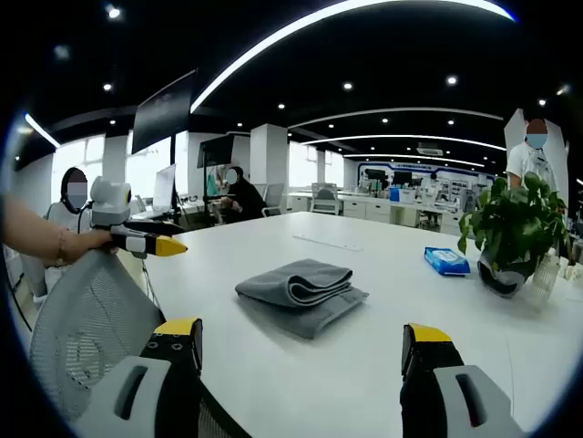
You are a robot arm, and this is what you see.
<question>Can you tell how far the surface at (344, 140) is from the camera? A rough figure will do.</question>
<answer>The depth is 537 centimeters.</answer>
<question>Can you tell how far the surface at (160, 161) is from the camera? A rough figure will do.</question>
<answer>The depth is 296 centimeters.</answer>
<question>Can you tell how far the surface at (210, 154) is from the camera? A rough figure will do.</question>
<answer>The depth is 181 centimeters.</answer>
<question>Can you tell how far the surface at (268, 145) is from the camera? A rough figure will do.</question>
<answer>The depth is 391 centimeters.</answer>
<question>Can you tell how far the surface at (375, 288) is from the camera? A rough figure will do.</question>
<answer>The depth is 39 centimeters.</answer>
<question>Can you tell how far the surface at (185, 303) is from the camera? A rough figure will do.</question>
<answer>The depth is 31 centimeters.</answer>
